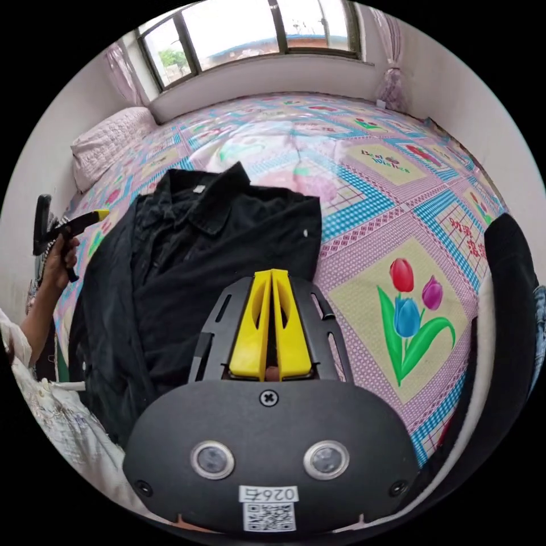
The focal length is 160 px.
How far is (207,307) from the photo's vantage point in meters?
0.193

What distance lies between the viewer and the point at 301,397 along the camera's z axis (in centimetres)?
4.5

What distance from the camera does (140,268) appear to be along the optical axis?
0.254 m

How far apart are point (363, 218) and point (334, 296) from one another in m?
0.158

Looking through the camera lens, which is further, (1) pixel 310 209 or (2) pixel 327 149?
(2) pixel 327 149

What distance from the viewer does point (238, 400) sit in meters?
0.044

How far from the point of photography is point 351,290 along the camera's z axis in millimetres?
212

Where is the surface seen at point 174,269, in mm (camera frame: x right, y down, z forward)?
(-167, -12, 239)

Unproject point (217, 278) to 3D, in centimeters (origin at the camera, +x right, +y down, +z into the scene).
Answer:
(-7.4, 0.2, 20.4)

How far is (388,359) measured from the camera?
0.549 ft

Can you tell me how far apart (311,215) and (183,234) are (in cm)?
22.6

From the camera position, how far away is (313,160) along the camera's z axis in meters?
0.341

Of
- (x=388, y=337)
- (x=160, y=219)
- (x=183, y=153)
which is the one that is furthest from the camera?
(x=183, y=153)

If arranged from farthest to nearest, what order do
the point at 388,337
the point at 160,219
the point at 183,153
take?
the point at 183,153 → the point at 160,219 → the point at 388,337

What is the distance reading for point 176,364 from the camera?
168mm

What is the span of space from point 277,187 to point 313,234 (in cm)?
13.3

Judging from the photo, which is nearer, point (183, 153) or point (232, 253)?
point (232, 253)

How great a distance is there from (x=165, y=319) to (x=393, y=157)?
0.701 m

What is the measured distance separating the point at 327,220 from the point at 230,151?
420mm

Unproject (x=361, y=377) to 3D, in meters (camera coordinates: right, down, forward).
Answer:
(0.114, 0.131, 0.166)

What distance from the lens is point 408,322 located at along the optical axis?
0.586 ft

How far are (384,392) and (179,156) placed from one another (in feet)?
3.008

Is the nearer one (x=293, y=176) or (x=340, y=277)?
(x=340, y=277)
